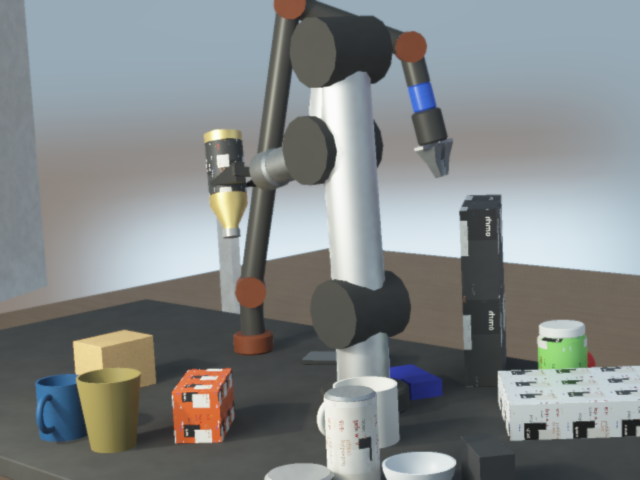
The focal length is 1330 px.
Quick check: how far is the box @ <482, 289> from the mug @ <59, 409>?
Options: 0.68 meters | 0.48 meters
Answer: 0.68 meters
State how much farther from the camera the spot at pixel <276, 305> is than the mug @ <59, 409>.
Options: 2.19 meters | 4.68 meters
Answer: 4.68 meters
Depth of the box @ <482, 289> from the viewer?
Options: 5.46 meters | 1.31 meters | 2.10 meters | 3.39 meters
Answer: 2.10 meters
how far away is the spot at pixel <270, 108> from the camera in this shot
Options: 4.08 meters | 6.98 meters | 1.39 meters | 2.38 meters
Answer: 2.38 meters
